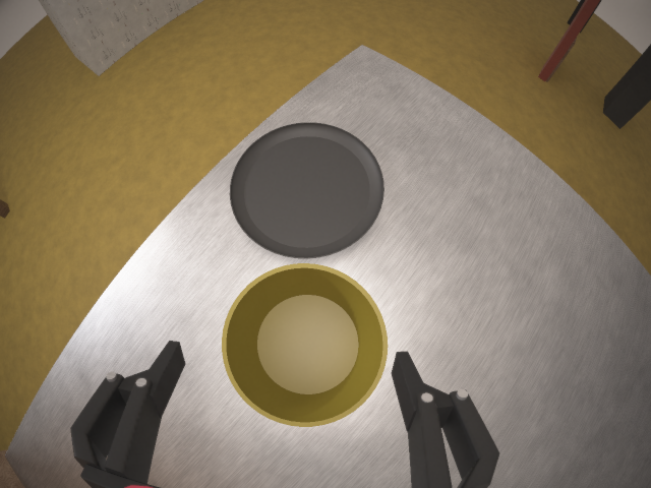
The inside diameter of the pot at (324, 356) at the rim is 5.4in.
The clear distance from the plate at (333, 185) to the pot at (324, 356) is 1.2in.
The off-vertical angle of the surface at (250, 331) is 12 degrees.
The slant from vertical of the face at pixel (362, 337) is 13 degrees.
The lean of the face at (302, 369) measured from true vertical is 90 degrees.
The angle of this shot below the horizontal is 72 degrees.
